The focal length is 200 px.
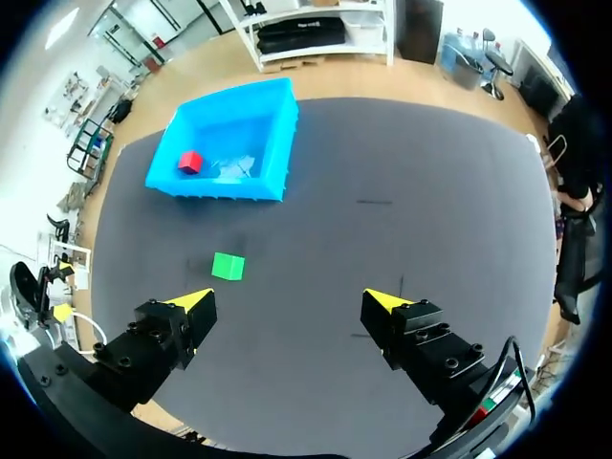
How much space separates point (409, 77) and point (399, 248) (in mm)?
1580

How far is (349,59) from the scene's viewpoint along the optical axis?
1217mm

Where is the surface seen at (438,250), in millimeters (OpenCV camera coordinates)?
(173, 33, 199)

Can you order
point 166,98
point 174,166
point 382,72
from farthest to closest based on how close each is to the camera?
point 166,98, point 382,72, point 174,166

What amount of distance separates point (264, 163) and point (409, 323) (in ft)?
0.628

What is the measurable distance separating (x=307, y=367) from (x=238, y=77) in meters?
2.073

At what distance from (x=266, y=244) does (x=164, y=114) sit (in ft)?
7.815

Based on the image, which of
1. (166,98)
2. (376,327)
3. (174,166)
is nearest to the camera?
(376,327)

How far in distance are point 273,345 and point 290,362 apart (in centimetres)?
3.2

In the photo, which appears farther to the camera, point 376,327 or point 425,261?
point 425,261

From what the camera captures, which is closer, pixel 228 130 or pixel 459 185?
pixel 459 185

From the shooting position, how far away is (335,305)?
0.219 m

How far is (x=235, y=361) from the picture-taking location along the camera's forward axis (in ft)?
0.755

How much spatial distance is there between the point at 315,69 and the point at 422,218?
1614 mm

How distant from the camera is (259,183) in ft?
0.661

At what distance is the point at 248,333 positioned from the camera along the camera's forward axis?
0.777 ft

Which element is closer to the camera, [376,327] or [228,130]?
[376,327]

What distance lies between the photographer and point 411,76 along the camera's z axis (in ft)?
3.432

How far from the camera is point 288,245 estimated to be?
9.88 inches

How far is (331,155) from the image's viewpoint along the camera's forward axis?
0.264 m

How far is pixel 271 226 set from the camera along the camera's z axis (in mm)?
263

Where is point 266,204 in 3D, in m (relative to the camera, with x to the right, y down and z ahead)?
(-0.039, -0.025, 0.272)

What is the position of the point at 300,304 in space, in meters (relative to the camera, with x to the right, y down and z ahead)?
(0.007, 0.098, 0.230)
